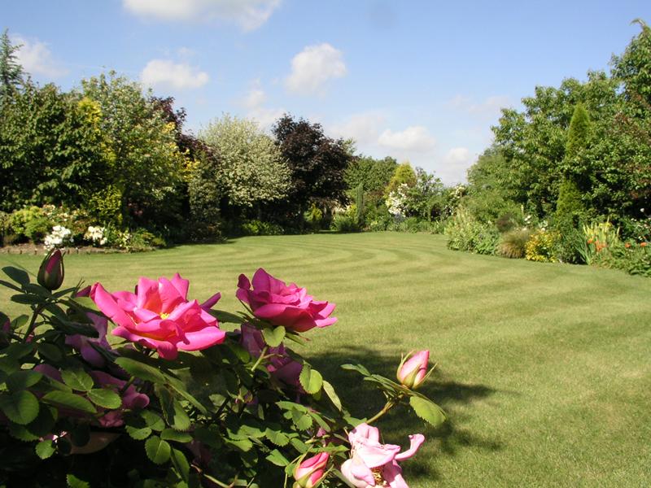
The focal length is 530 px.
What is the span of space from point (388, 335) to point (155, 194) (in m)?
12.5

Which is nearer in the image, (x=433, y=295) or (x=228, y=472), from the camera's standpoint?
(x=228, y=472)

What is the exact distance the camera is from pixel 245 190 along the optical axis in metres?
25.1

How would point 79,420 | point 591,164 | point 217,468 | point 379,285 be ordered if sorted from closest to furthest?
point 79,420
point 217,468
point 379,285
point 591,164

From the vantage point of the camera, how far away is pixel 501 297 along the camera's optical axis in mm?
8531

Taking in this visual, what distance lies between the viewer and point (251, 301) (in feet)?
3.22

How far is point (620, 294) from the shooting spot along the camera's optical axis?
885 cm

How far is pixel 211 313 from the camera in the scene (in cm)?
105

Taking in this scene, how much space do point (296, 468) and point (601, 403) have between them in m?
4.11

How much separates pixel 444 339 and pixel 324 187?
78.6ft

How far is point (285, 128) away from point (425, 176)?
348 inches

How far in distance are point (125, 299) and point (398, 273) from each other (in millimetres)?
10138

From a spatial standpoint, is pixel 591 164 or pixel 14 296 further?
pixel 591 164

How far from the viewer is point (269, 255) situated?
46.4ft

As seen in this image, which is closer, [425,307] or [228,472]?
[228,472]

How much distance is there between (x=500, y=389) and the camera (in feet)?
14.8

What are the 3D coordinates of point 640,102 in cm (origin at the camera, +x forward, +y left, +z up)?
(1427, -845, 378)

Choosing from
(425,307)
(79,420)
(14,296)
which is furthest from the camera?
(425,307)

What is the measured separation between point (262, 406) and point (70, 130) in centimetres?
1499

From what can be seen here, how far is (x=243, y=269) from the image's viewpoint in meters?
11.1

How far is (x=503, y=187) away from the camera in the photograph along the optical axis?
20859 millimetres

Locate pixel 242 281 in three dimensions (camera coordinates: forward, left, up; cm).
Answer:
(104, 16, -7)

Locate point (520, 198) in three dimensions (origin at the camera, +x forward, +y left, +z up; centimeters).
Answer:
(1955, -715, 169)
